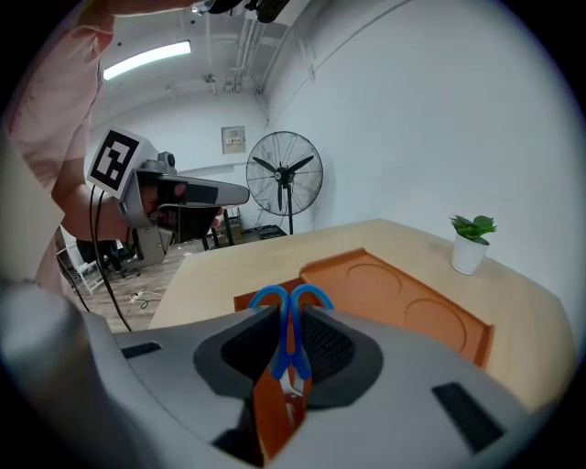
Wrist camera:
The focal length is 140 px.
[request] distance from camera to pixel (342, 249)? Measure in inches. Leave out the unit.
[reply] 16.2
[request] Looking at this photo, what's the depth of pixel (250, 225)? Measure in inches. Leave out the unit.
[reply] 109.6
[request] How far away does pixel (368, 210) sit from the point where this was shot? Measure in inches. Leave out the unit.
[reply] 31.8
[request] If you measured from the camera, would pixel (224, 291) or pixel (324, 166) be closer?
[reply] pixel (224, 291)
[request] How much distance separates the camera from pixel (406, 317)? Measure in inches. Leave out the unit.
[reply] 4.4
